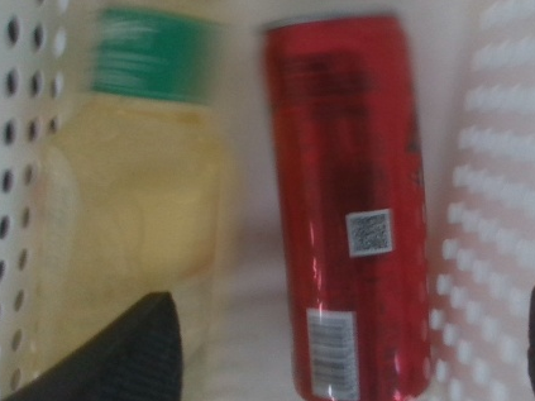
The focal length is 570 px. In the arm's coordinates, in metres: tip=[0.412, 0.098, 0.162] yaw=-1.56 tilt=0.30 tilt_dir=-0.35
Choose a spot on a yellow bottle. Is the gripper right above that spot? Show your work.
Yellow bottle: pixel (143, 197)
Where the gripper would land: (332, 263)
Error right in the image ~ -0.058 m
Error up in the image ~ 0.024 m
Image right, in the arm's axes = (cos(yaw), sin(yaw)) = (cos(-1.56), sin(-1.56)) = (0.011, -1.000)
Image up, in the arm's axes = (-sin(yaw), cos(yaw)) = (1.000, 0.011)
Move = error right * image right + error up * image up = -0.058 * (0.011, -1.000) + 0.024 * (1.000, 0.011) = (0.023, 0.058) m
Goal = tip + move = (0.412, 0.098) + (0.023, 0.058) = (0.435, 0.156) m
Length of the move = sqrt(0.023**2 + 0.058**2) = 0.062 m
Lined up (within 0.02 m)? 0.062 >= 0.02, so no
